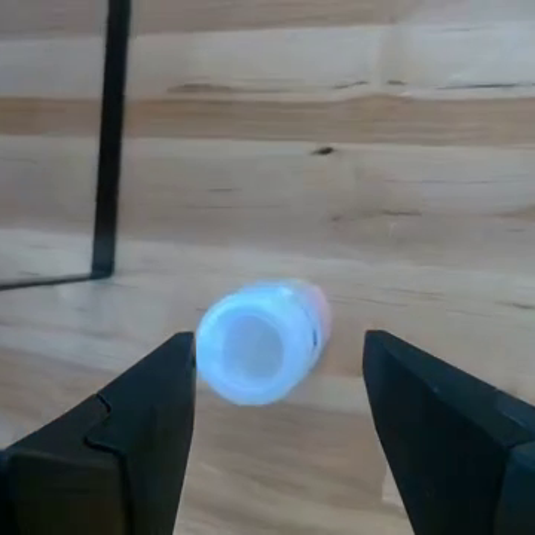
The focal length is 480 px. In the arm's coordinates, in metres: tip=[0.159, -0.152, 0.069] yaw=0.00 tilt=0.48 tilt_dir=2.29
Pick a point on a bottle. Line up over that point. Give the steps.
Bottle: at (259, 342)
Where the gripper would land: (308, 336)
Error right in the picture ≈ -0.013 m
Error up in the picture ≈ -0.002 m
Picture right, in the arm's axes = (cos(yaw), sin(yaw)) = (cos(0.00), sin(0.00)) = (1.000, 0.000)
Picture up, in the arm's axes = (-sin(yaw), cos(yaw)) = (0.000, 1.000)
Move = error right × picture right + error up × picture up = -0.013 × (1.000, 0.000) + (-0.002) × (0.000, 1.000) = (-0.013, -0.002) m
Target = tip + move = (0.159, -0.152) + (-0.013, -0.002) = (0.146, -0.154) m
Distance to move = √((-0.013)² + (-0.002)²) = 0.013 m
Lined up before the move (within 0.02 m)? 0.013 < 0.02, so yes
